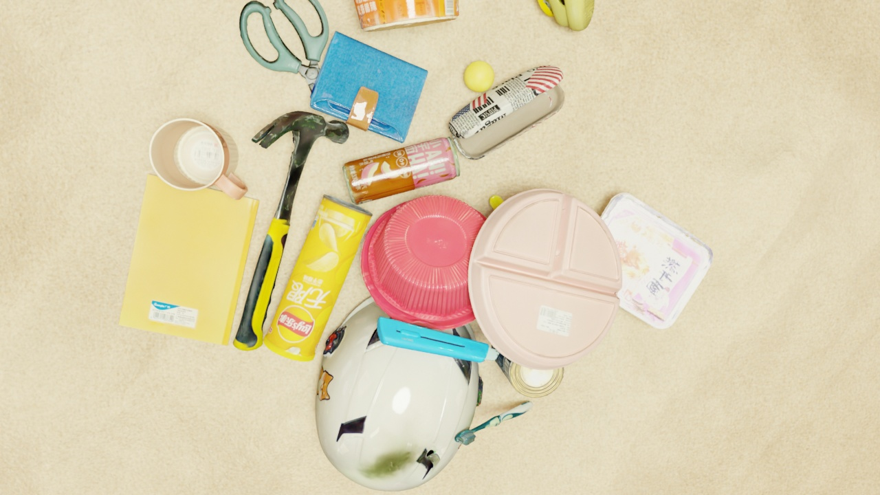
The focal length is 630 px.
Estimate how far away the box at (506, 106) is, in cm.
82.0
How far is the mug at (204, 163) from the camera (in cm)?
77.6
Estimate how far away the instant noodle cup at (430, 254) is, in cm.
79.9
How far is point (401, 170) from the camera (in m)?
0.800
